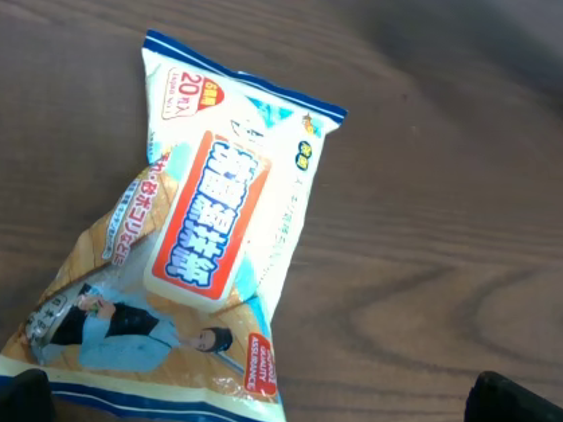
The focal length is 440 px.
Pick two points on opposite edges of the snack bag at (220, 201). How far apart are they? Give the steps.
Actual size ≈ 20.3 cm
Opposite edges: (132, 415), (269, 84)
Size in the image = √((269 - 132)² + (415 - 84)²) = 358 px
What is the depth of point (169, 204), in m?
0.220
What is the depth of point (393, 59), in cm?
40.1
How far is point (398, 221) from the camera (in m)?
0.321
